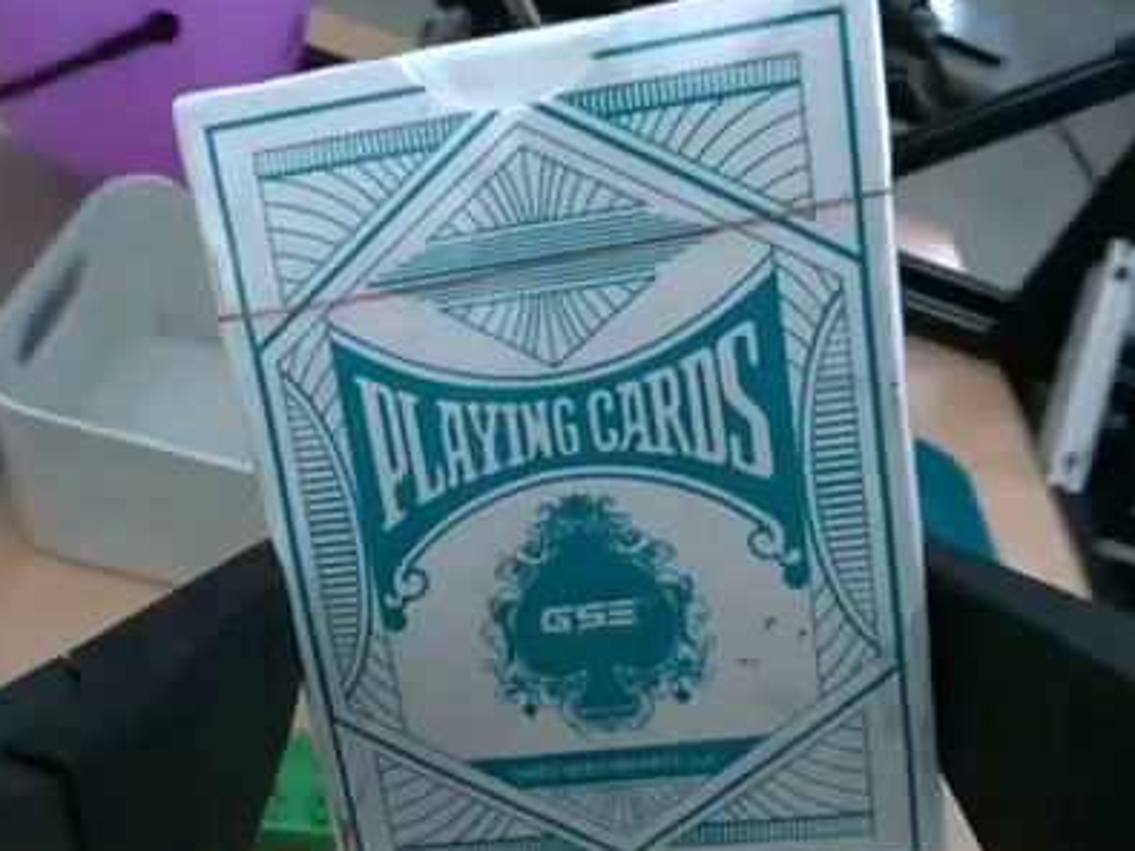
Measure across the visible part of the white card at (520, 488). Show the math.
Actual span: about 6.2 cm
Opposite edges: (274, 537), (903, 413)
Span in the image = sqrt((903 - 274)^2 + (537 - 413)^2) = 641 px
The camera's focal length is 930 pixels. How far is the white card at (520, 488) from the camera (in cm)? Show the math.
Distance from the camera = focal length * actual span / span in the image = 930 * 6.2 / 641 = 9.0 cm
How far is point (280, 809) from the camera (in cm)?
27.4
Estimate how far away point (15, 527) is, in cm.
33.5
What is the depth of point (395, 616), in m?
0.094
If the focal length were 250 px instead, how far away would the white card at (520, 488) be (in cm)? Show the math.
Distance from the camera = focal length * actual span / span in the image = 250 * 6.2 / 641 = 2.4 cm
